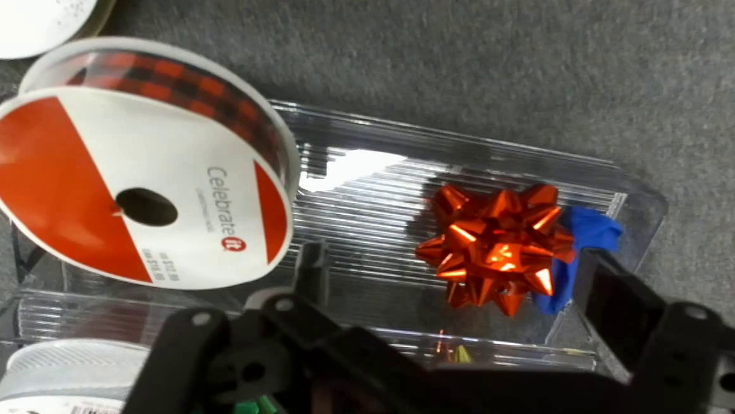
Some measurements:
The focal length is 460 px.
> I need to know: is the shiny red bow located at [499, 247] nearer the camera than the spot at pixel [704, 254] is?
yes
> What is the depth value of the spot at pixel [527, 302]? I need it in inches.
9.4
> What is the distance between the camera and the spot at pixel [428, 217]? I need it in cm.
21.7
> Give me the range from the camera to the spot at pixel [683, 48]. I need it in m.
0.193
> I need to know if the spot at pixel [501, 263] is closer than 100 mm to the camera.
no
